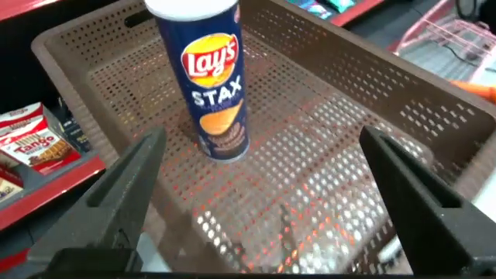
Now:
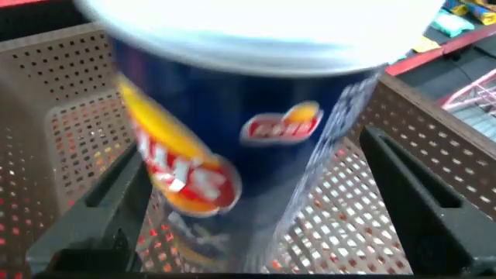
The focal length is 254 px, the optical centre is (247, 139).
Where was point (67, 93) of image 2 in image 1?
[95, 59]
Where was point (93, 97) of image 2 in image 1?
[113, 60]
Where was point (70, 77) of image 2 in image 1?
[96, 48]
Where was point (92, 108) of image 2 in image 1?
[115, 67]
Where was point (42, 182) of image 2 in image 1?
[101, 109]
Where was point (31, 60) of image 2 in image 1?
[71, 38]
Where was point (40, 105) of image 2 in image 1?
[81, 70]
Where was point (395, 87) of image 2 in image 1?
[307, 16]
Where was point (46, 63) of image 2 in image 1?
[80, 39]
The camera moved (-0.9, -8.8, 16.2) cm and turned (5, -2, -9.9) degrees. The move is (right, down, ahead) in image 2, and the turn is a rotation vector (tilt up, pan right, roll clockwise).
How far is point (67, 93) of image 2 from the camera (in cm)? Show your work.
Same point in image 1: (95, 59)
Lens distortion: small
Without the rotation = (95, 59) rotated by (-5, 2, 9.9) degrees = (124, 61)
Disparity in x = 124 − 67 = 57 px
Pixels from centre = 124 − 247 = -123 px
Depth = (focal length × move right − pixels from centre × move ahead) / disparity = (254 × (-0.9) − (-123) × 16.2) / 57 = (-228.6 − (-1992.6)) / 57 = 1764 / 57 = 30.9 cm
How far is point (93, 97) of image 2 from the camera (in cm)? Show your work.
Same point in image 1: (113, 60)
Lens distortion: small
Without the rotation = (113, 60) rotated by (-5, 2, 9.9) degrees = (140, 65)
Disparity in x = 140 − 93 = 47 px
Pixels from centre = 140 − 247 = -107 px
Depth = (focal length × move right − pixels from centre × move ahead) / disparity = (254 × (-0.9) − (-107) × 16.2) / 47 = (-228.6 − (-1733.4)) / 47 = 1504.8 / 47 = 32.0 cm
